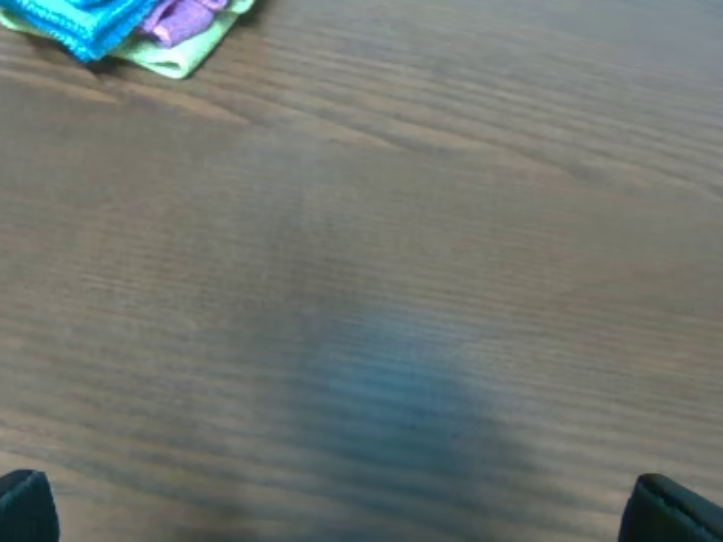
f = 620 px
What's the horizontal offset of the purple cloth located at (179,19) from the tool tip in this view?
3 in to the left
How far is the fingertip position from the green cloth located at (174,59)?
approximately 10 in
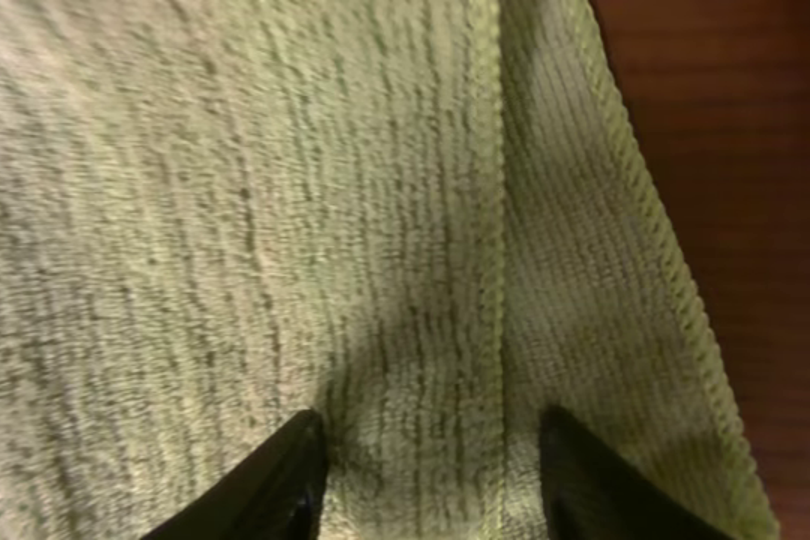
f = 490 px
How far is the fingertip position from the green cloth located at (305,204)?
approximately 2 in
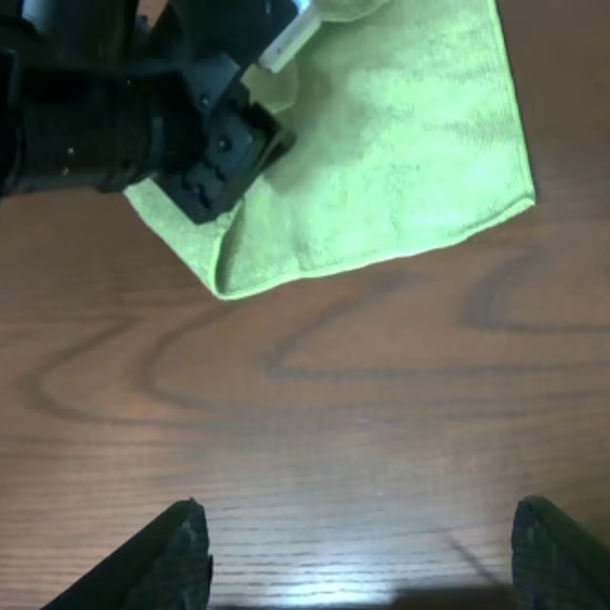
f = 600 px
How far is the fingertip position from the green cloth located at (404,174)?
approximately 13 in
